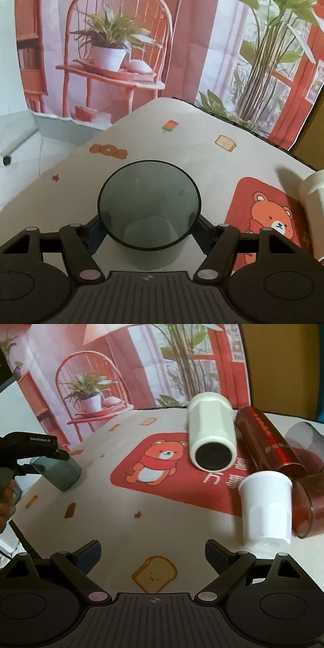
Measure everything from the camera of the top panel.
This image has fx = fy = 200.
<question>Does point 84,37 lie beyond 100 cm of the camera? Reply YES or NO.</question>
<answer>NO</answer>
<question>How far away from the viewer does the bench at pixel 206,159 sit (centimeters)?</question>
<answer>33.7 cm</answer>
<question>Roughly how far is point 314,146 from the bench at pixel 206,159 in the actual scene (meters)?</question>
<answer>0.467 m</answer>
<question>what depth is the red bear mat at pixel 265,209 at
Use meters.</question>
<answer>0.276 m</answer>
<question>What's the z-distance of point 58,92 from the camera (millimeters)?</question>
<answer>756 mm</answer>
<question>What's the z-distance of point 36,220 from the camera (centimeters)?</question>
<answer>19.8 cm</answer>
